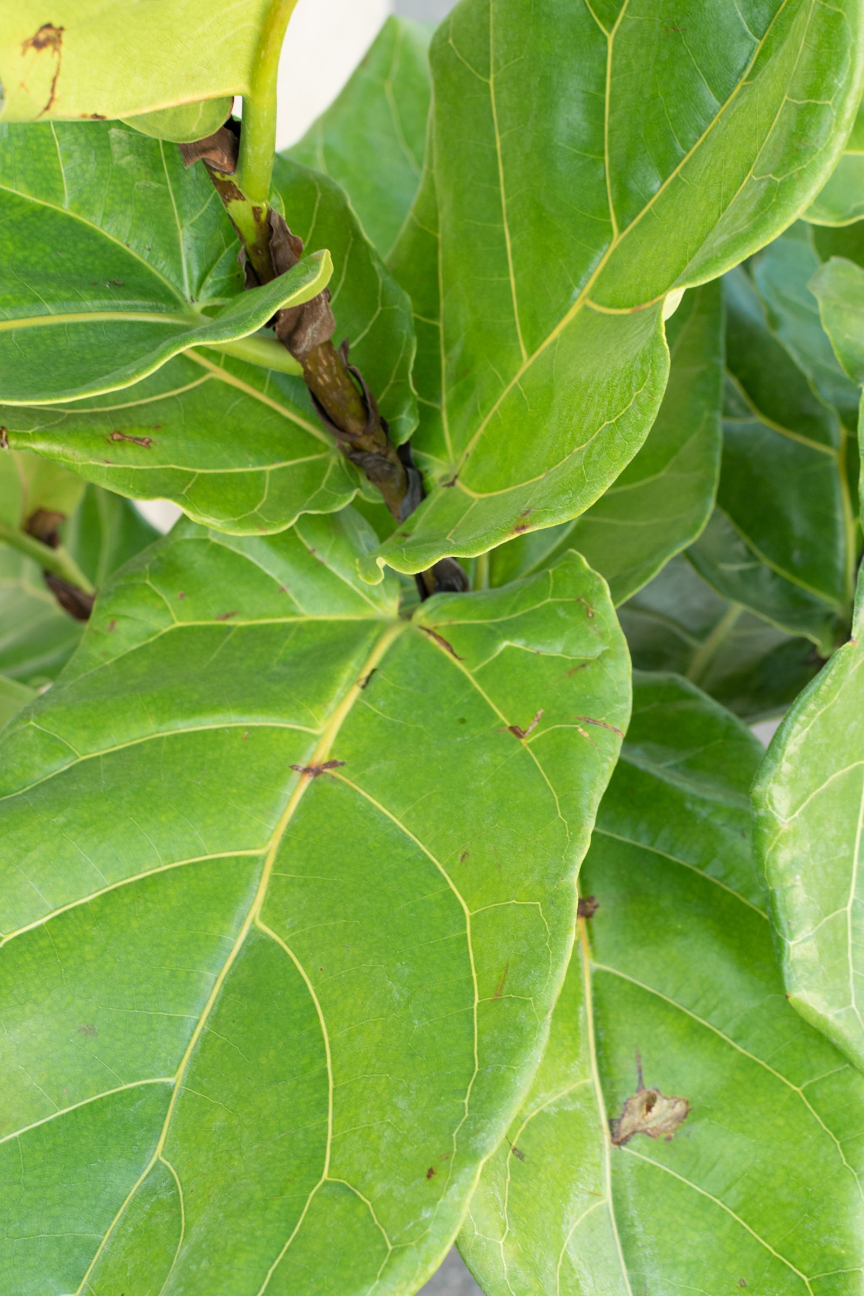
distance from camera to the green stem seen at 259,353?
About 16.6 inches.
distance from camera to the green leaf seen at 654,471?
It's about 21.4 inches away.
